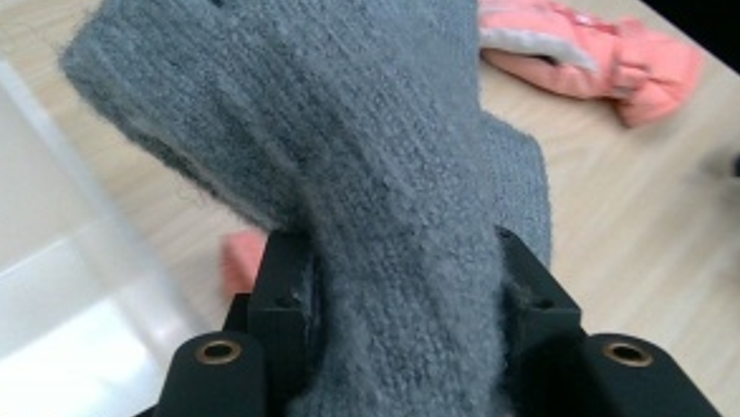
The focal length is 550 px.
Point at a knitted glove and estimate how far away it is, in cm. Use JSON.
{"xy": [587, 59], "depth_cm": 41.6}
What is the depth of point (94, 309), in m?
0.299
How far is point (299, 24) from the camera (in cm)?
8.0
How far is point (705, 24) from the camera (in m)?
0.690
